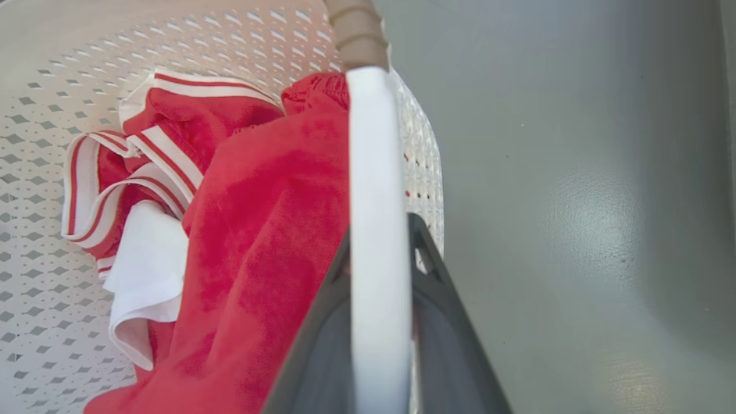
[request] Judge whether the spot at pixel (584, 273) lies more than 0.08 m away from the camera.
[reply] Yes.
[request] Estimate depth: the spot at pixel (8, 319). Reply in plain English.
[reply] About 0.223 m from the camera.
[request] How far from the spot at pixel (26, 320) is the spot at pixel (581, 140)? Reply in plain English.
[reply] Looks like 0.346 m.
